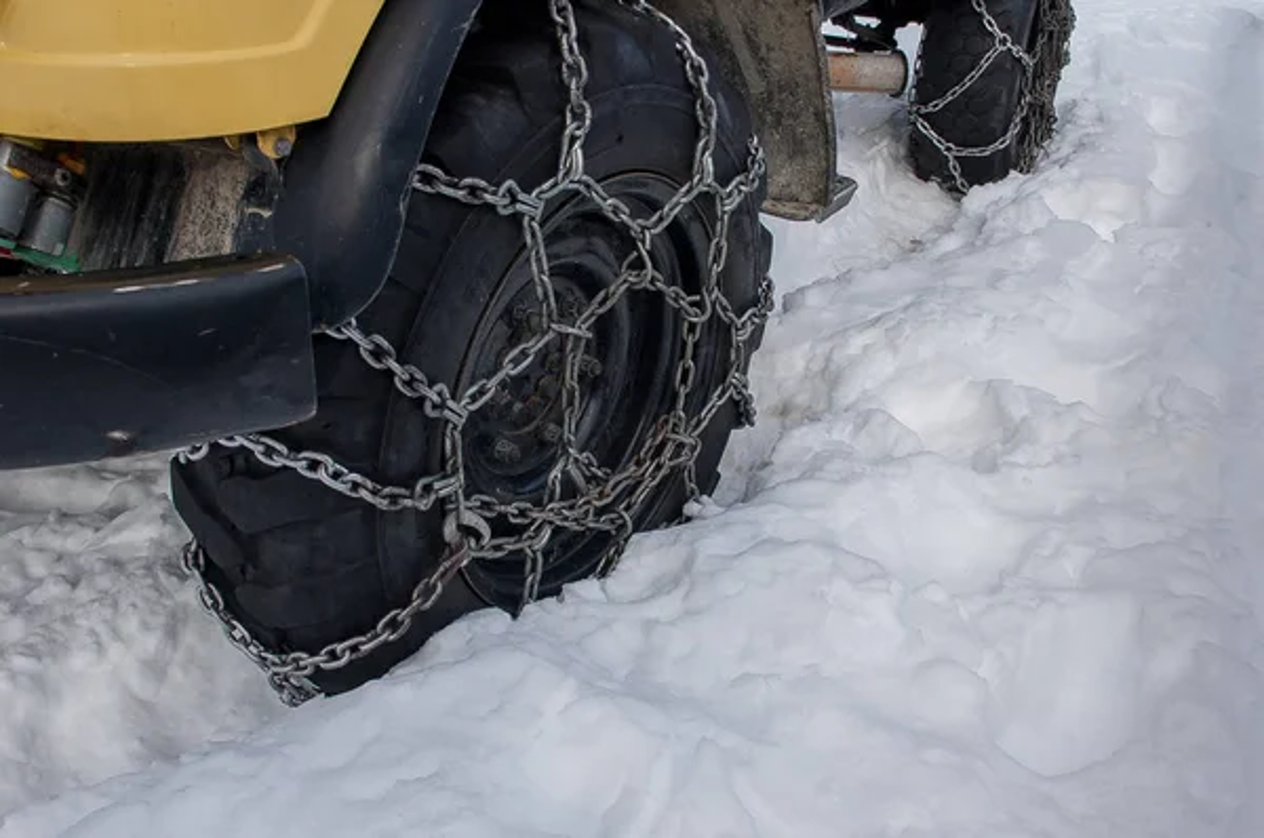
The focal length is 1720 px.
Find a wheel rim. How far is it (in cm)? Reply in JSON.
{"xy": [601, 384], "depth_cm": 208.3}
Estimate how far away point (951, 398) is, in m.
2.362
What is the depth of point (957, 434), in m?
2.313
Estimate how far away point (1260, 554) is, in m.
2.066
